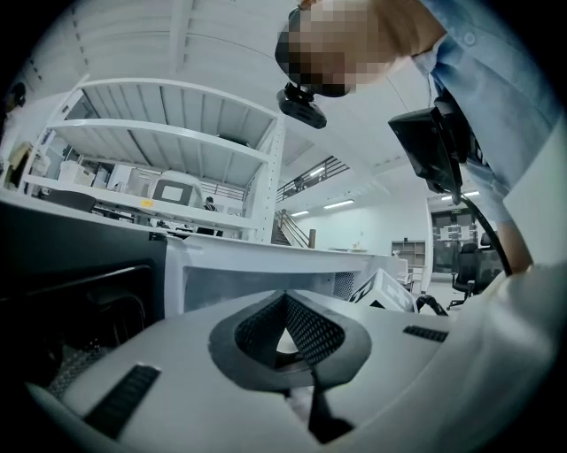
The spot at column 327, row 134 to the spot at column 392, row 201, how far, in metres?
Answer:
2.76
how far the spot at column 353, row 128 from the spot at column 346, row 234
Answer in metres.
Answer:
3.20
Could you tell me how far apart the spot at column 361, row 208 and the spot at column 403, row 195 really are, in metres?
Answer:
1.30
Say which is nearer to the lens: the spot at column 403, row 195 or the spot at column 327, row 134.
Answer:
spot at column 327, row 134
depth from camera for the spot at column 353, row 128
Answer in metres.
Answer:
1.75
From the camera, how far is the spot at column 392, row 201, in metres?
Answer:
3.13
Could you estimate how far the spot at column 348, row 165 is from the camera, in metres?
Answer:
2.36
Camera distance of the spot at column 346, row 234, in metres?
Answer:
4.17
